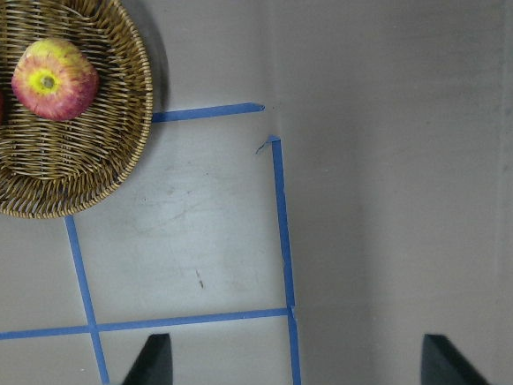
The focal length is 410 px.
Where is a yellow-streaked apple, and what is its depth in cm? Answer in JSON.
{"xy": [54, 77], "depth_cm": 36.6}
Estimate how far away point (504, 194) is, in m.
0.448
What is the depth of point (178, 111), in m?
0.426
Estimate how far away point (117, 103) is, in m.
0.419
